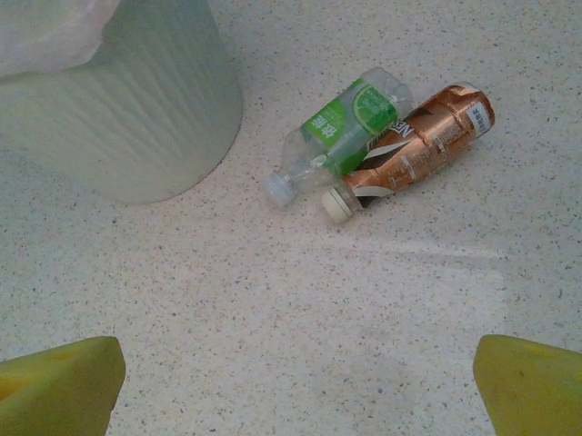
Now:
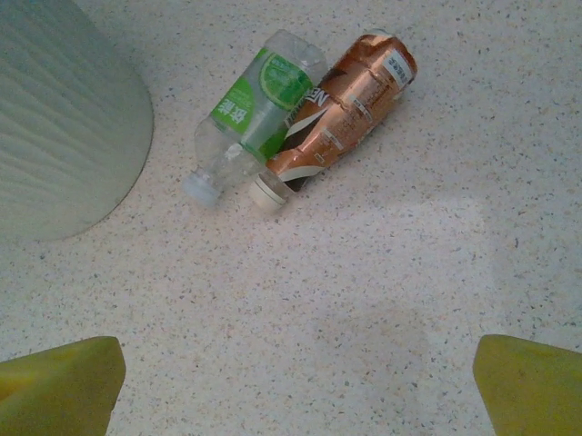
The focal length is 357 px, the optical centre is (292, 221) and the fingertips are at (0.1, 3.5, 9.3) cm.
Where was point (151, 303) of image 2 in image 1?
[207, 282]
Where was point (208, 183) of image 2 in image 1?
[287, 184]
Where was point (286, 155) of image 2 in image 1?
[364, 174]
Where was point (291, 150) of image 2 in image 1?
[369, 170]
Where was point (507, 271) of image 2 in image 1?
[548, 317]
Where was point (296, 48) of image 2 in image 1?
[388, 85]
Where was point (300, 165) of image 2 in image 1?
[374, 185]
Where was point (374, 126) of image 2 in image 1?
[444, 165]
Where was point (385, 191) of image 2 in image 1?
[443, 224]
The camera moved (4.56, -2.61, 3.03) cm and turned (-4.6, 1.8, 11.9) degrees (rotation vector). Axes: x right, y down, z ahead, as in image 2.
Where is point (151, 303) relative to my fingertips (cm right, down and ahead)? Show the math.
In image 1: (207, 282)
Lens distortion: small
With the camera's turn undone = (207, 282) rotated by (4.6, -1.8, -11.9) degrees = (208, 271)
Parallax in x = 208 - 151 = 57 px
Pixels from centre = 208 - 292 = -84 px
Depth = (focal length × move right - pixels from centre × move ahead) / parallax = (357 × 4.56 - (-84) × 3.03) / 57 = (1627.92 - (-254.52)) / 57 = 1882.44 / 57 = 33.0 cm
Right of the camera = (x - centre x) × depth / focal length = (151 - 292) × 33.0 / 357 = -13.0 cm
Down from the camera = (y - centre y) × depth / focal length = (303 - 221) × 33.0 / 357 = 7.6 cm
Offset = (right, down, depth) - fingertips = (-13.0, 7.6, 33.0) - (0.1, 3.5, 9.3) = (-13.1, 4.1, 23.7) cm
Would the fingertips close on that exact spot? no
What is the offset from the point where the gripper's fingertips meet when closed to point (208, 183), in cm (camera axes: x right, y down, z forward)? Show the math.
In image 1: (287, 184)
Lens distortion: small
With the camera's turn undone = (287, 184) rotated by (4.6, -1.8, -11.9) degrees = (265, 158)
Parallax in x = 265 - 208 = 57 px
Pixels from centre = 265 - 292 = -27 px
Depth = (focal length × move right - pixels from centre × move ahead) / parallax = (357 × 4.56 - (-27) × 3.03) / 57 = (1627.92 - (-81.81)) / 57 = 1709.73 / 57 = 30.0 cm
Right of the camera = (x - centre x) × depth / focal length = (208 - 292) × 30.0 / 357 = -7.1 cm
Down from the camera = (y - centre y) × depth / focal length = (183 - 221) × 30.0 / 357 = -3.2 cm
Offset = (right, down, depth) - fingertips = (-7.1, -3.2, 30.0) - (0.1, 3.5, 9.3) = (-7.2, -6.7, 20.7) cm
Would the fingertips close on that exact spot? no
